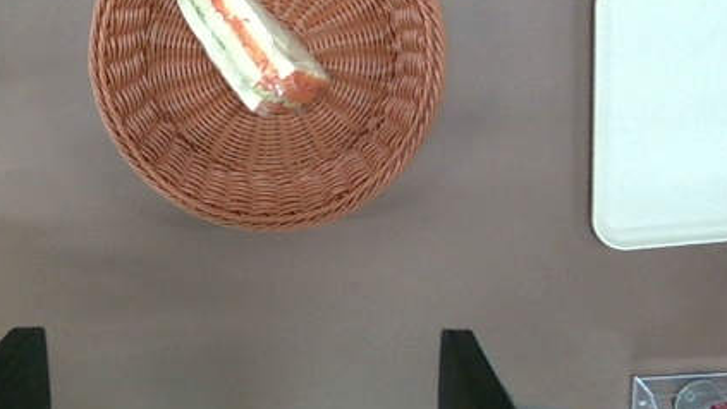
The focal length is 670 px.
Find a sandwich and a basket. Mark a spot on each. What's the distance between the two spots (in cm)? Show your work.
Sandwich: at (244, 38), depth: about 49.4 cm
Basket: at (140, 48), depth: about 58.3 cm
Difference across the image: about 9.9 cm
Depth difference = 58.3 - 49.4 = 8.9 cm
Total distance = sqrt(difference across the image^2 + depth difference^2) = sqrt(9.9^2 + 8.9^2) = 13.3 cm
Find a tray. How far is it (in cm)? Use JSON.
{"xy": [722, 100], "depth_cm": 60.9}
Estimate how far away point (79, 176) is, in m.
0.628
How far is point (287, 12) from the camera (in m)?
0.579
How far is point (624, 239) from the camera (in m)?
0.636
